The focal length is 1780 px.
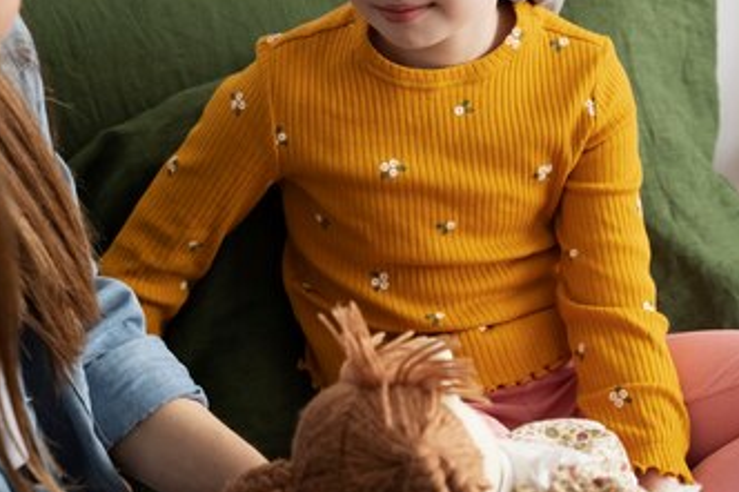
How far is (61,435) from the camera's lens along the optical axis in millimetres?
1378

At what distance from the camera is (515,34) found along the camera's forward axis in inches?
63.2

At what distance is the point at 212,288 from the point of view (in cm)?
163

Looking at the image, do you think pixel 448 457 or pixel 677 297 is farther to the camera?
pixel 677 297

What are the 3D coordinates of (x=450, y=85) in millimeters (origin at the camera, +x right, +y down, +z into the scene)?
(72, -142, 1572)

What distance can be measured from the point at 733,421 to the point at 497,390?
214 mm

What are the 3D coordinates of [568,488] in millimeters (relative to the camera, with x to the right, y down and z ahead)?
(134, 163, 1205)

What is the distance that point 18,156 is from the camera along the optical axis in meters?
1.28

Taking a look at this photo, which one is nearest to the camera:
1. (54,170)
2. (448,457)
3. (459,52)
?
(448,457)

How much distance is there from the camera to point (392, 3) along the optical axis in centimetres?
147

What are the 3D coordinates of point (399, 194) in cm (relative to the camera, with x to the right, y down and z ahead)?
(3, -5, 158)

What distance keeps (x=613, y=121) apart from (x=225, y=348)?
409mm

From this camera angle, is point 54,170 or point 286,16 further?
point 286,16

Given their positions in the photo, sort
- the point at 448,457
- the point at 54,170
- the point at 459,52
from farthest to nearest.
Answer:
the point at 459,52 > the point at 54,170 > the point at 448,457

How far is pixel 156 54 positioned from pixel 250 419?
0.37 meters

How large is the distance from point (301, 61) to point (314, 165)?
0.32 feet

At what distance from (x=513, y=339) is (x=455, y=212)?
129 mm

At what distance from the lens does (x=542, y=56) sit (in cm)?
160

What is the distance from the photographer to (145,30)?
5.65 feet

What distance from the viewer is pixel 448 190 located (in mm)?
1577

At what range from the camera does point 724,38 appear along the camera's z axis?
2572 mm

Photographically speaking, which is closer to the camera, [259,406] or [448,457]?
[448,457]

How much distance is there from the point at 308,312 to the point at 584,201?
0.27m
